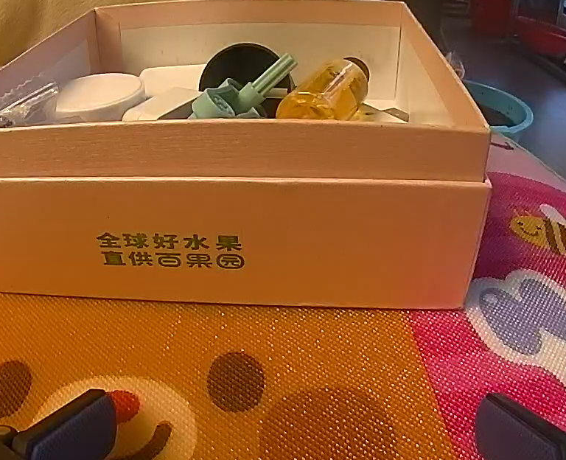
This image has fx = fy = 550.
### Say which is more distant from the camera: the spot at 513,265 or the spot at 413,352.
spot at 513,265

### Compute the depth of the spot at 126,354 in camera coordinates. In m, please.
0.171

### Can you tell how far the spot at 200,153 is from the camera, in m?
0.157

